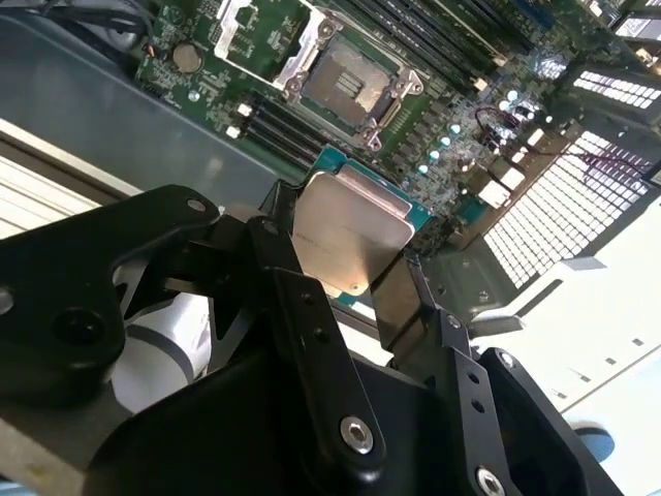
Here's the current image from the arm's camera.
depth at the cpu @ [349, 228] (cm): 14.2
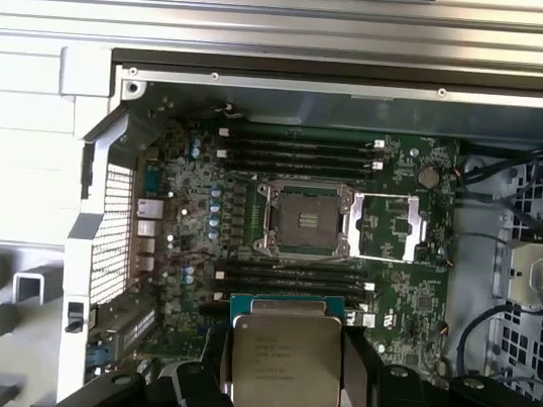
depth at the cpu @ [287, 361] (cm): 15.5
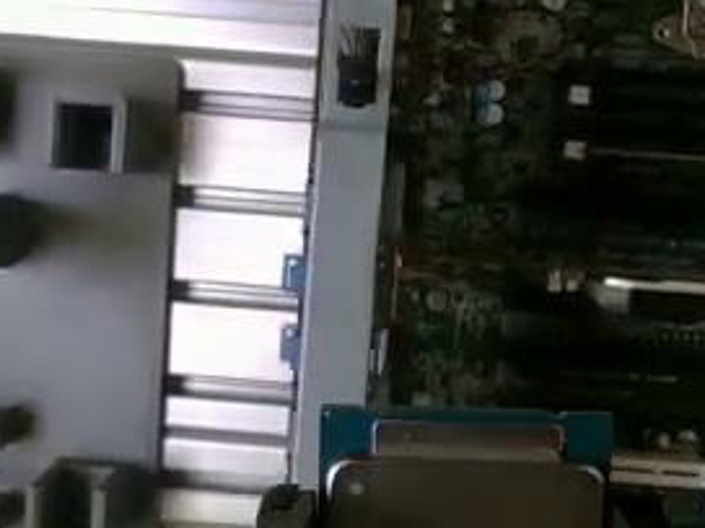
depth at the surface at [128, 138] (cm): 38.5
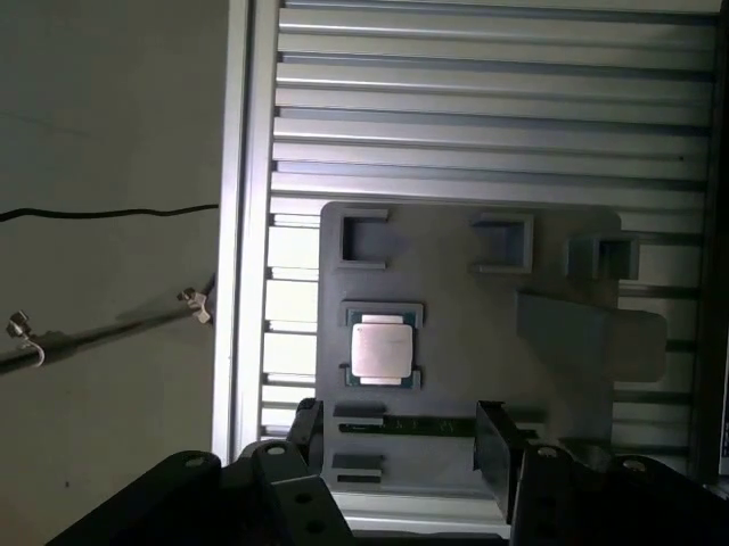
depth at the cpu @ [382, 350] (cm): 31.3
